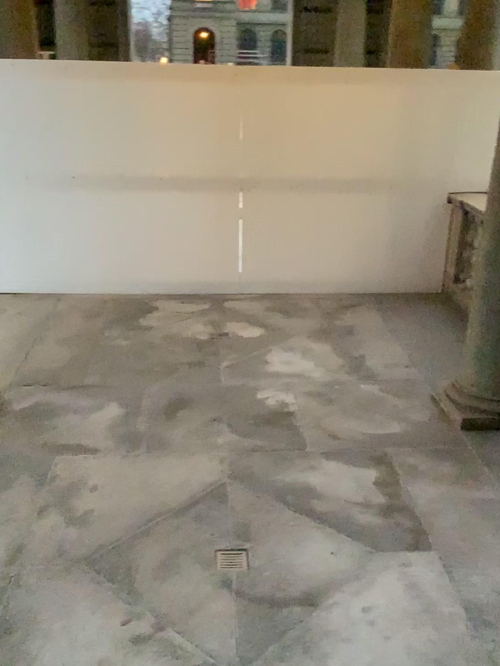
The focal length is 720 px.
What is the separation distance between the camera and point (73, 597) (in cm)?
309

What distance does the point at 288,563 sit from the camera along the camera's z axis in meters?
3.33

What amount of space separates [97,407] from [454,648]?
2830 millimetres

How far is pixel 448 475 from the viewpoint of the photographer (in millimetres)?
4051

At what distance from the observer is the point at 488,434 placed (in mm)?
4506

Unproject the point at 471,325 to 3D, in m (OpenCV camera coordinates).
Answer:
(1.41, -0.05, 4.57)

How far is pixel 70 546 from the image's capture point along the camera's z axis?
3425mm

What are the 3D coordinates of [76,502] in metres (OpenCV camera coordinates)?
(-0.90, 0.89, 3.78)

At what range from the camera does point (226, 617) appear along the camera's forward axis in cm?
299

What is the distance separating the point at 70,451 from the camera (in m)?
4.29

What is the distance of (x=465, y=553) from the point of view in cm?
339

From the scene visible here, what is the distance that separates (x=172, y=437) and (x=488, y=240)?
228 centimetres

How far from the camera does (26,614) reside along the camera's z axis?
299cm

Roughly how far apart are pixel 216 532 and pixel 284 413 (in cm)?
137

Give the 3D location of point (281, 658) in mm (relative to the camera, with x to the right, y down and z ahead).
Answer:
(122, 1274, 2782)
